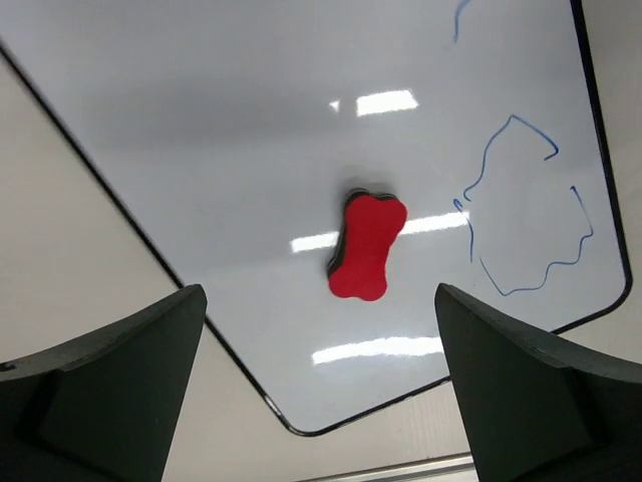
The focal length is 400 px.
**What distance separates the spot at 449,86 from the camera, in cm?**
Close to 24.1 cm.

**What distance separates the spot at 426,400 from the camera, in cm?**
Close to 33.9 cm.

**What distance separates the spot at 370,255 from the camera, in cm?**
Close to 26.4 cm.

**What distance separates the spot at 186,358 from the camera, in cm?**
Close to 13.2 cm.

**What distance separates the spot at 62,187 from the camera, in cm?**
Close to 25.1 cm.

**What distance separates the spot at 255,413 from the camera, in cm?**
Close to 33.4 cm.

